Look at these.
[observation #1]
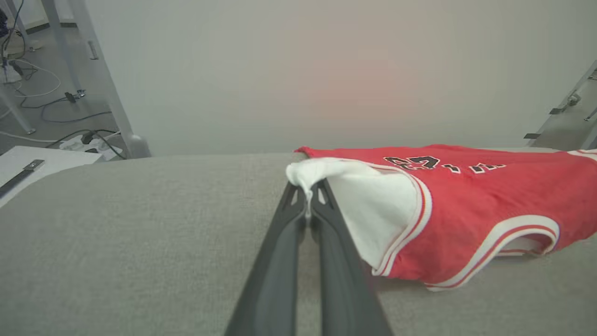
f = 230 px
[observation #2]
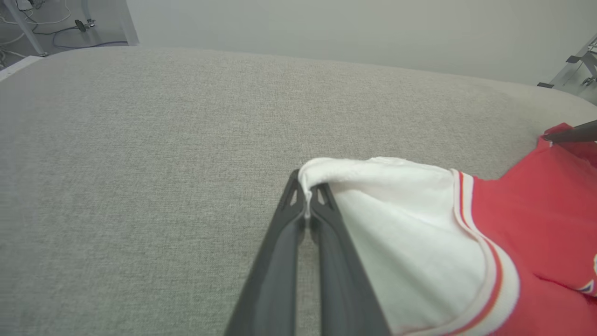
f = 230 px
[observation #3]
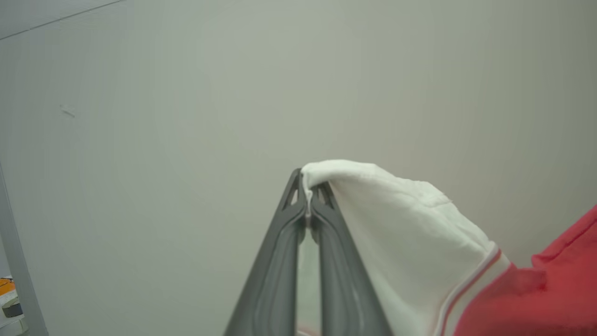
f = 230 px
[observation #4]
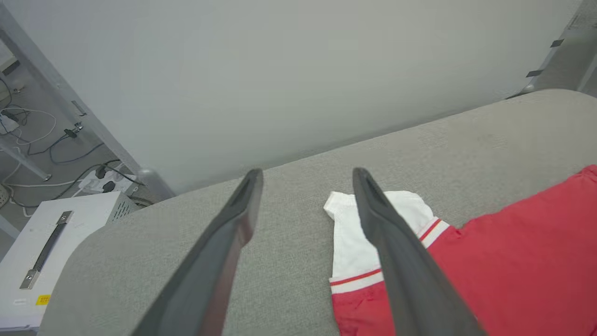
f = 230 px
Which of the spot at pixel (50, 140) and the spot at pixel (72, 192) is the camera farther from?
The spot at pixel (50, 140)

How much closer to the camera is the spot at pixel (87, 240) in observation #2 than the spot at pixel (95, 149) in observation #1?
68.1 centimetres

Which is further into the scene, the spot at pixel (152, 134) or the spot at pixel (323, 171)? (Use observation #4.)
The spot at pixel (152, 134)

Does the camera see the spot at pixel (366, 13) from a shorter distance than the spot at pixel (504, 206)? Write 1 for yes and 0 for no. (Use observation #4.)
0

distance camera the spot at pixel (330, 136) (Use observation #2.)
22.5 centimetres

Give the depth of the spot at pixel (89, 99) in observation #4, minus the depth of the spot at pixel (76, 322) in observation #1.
25.4 centimetres

